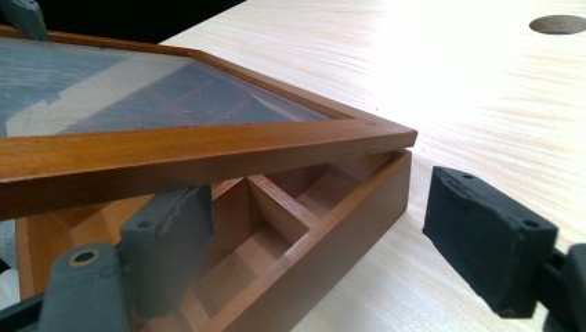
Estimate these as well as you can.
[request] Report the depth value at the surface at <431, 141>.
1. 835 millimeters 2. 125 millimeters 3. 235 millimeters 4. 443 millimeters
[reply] 3
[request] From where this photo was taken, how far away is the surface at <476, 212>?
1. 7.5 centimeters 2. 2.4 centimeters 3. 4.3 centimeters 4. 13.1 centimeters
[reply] 1
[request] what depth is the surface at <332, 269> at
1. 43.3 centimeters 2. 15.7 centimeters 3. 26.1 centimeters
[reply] 2
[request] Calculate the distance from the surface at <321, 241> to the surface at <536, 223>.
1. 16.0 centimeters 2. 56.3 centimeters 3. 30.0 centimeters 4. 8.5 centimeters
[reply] 4
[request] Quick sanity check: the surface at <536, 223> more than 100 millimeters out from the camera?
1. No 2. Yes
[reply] 1
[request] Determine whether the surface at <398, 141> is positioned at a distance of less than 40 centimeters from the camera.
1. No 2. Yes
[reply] 2
